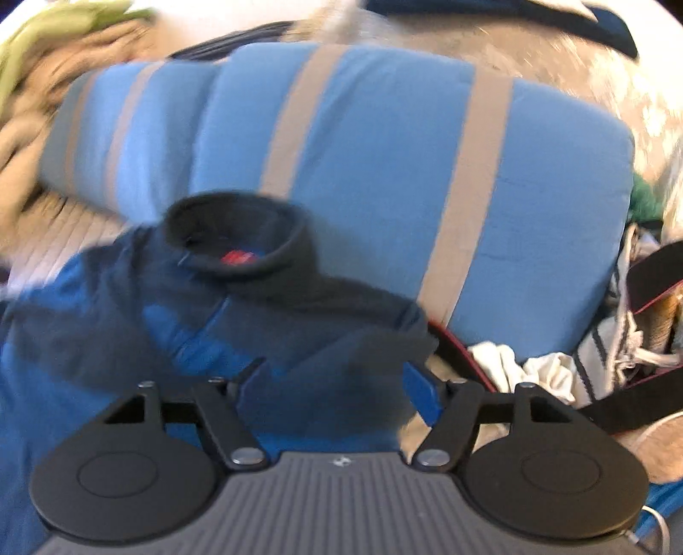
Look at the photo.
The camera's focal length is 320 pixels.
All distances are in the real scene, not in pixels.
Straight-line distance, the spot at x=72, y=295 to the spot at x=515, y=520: 18.3 in.
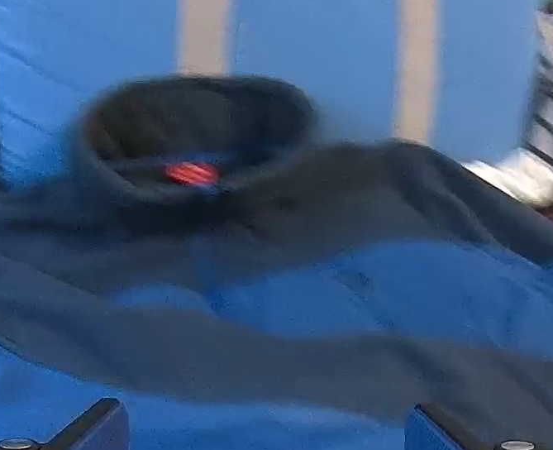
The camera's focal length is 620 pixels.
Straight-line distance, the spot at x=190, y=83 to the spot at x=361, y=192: 7.1 in.
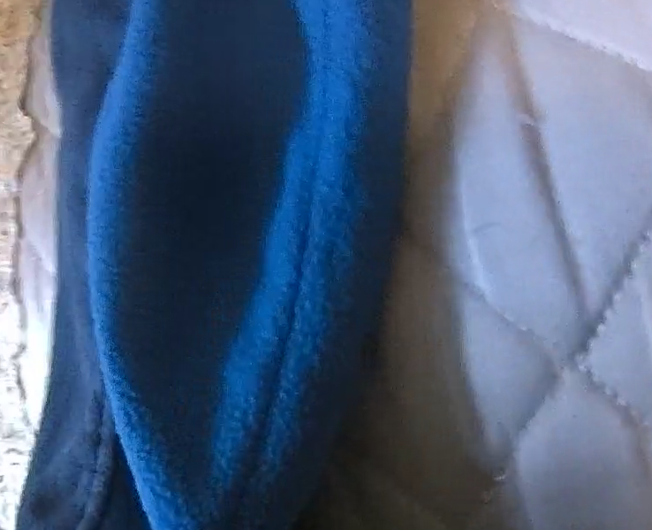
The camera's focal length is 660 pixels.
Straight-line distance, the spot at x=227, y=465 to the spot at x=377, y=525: 1.7 in.
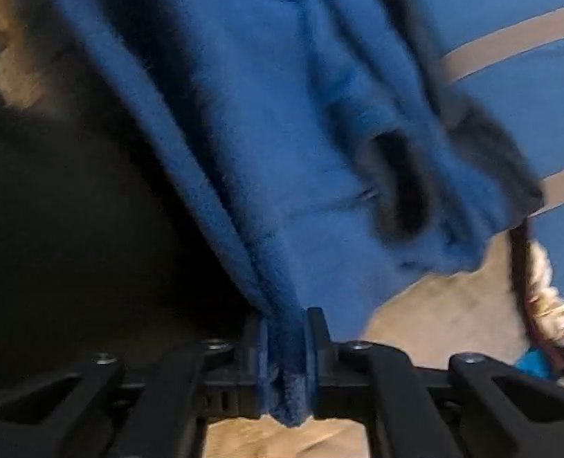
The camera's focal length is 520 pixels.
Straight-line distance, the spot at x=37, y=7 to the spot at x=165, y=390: 12.9 in.
